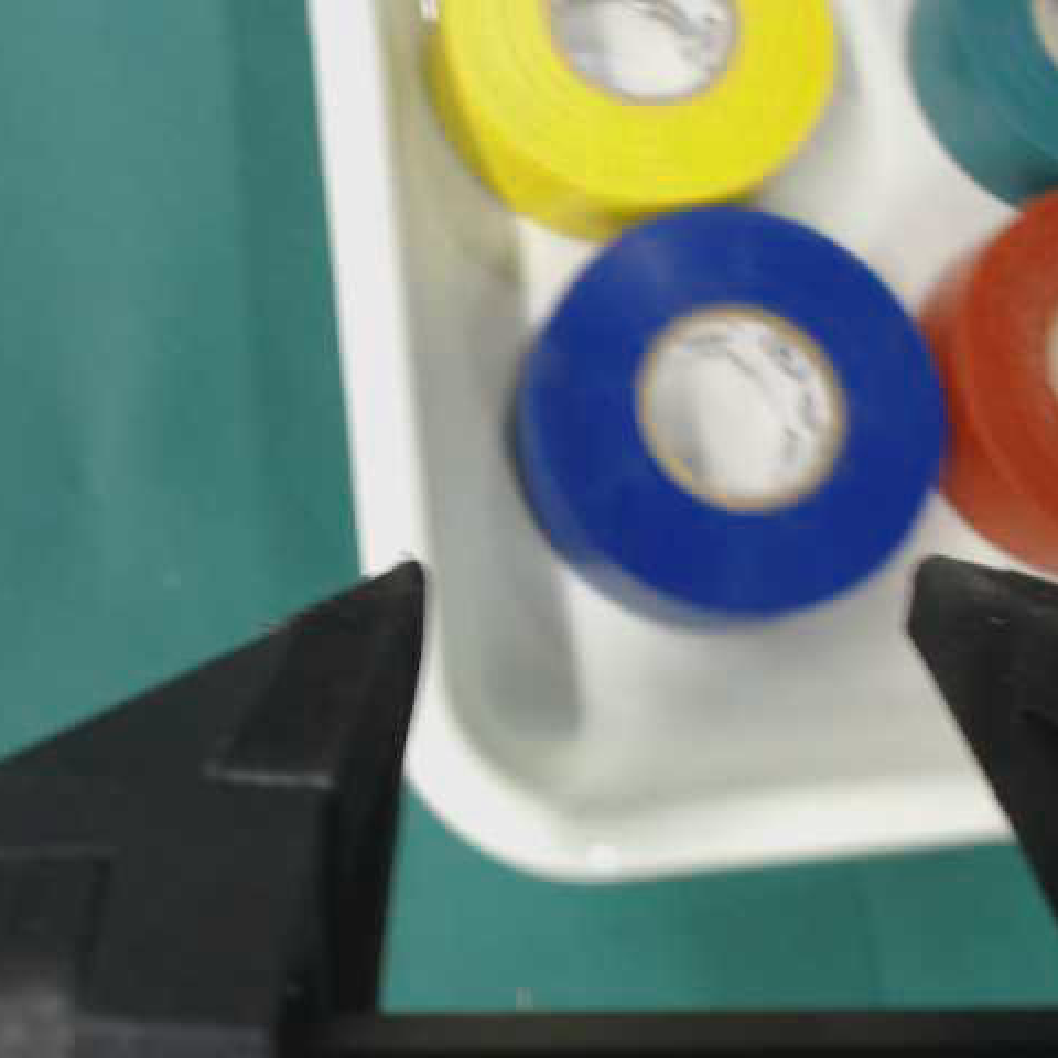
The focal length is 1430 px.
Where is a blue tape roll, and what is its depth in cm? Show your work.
Position in the image: (671, 552)
Opposite edges: (559, 310), (902, 539)
Apparent size = √((902 - 559)² + (539 - 310)²) = 412 px
Real size ≈ 7.1 cm
Distance from the camera = focal length × real size / apparent size = 1430 × 7.1 / 412 = 24.6 cm
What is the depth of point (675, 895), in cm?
25.1
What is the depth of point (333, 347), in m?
0.264
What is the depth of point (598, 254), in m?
0.250
